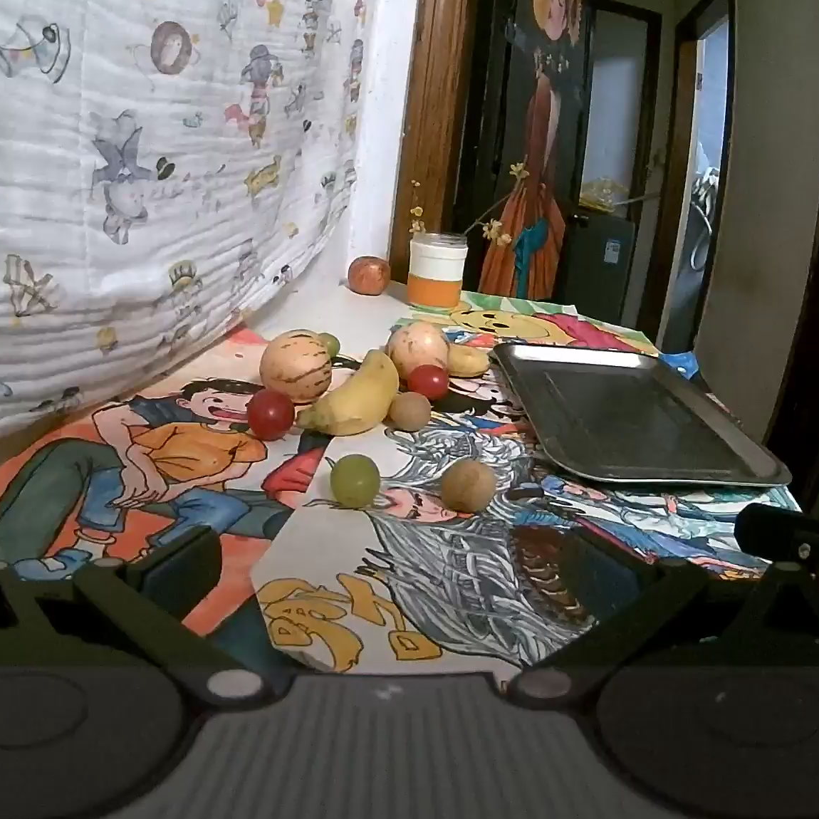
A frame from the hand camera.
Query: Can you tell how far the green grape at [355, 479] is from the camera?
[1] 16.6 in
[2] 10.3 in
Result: [2] 10.3 in
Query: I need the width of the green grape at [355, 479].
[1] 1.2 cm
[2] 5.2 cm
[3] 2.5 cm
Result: [3] 2.5 cm
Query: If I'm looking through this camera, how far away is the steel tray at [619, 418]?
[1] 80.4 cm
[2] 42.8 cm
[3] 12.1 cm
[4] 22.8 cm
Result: [2] 42.8 cm
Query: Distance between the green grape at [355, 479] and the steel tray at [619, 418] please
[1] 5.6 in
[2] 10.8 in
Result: [2] 10.8 in
